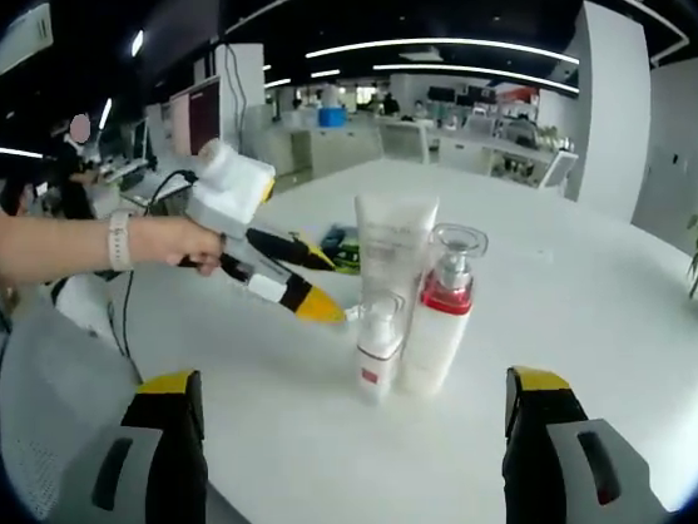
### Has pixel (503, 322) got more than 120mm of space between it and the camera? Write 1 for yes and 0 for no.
1

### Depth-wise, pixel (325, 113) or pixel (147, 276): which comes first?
Pixel (147, 276).

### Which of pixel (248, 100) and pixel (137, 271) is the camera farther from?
Pixel (248, 100).

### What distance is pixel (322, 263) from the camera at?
328mm.

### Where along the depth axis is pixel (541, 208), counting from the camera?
666mm.

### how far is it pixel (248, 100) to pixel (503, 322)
4847mm.

